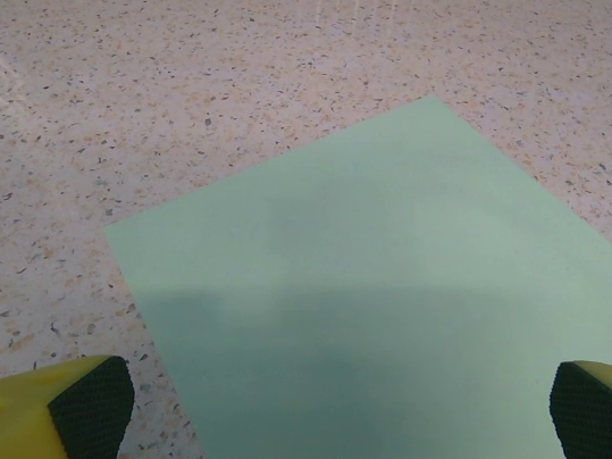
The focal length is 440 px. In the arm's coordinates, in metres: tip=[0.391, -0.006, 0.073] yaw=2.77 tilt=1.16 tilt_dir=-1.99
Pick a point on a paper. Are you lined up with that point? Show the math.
Paper: pixel (366, 305)
Spot straight below the gripper: (321, 448)
Gap right in the picture ≈ 0.016 m
Gap up in the picture ≈ 0.052 m
Picture right, in the arm's axes = (cos(yaw), sin(yaw)) = (cos(2.77), sin(2.77)) = (-0.932, 0.363)
Picture up, in the arm's axes = (-sin(yaw), cos(yaw)) = (-0.363, -0.932)
Move = gap right × picture right + gap up × picture up = 0.016 × (-0.932, 0.363) + 0.052 × (-0.363, -0.932) = (-0.034, -0.043) m
New position = tip + move = (0.391, -0.006) + (-0.034, -0.043) = (0.357, -0.049) m
Distance to move = √((-0.034)² + (-0.043)²) = 0.055 m
Lined up (within 0.02 m)? 0.055 ≥ 0.02, so no
